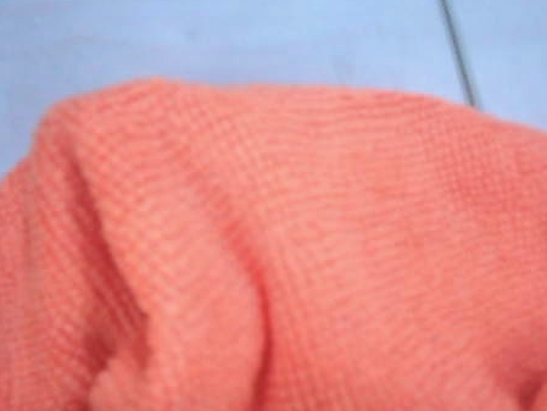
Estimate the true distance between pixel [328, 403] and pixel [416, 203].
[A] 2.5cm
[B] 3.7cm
B
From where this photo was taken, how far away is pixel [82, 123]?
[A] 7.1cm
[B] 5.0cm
A
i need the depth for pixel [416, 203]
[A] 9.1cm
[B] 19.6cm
A
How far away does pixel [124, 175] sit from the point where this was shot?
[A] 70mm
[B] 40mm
A
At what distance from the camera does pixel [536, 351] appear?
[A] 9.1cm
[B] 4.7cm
A
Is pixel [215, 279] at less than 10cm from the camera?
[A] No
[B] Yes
B
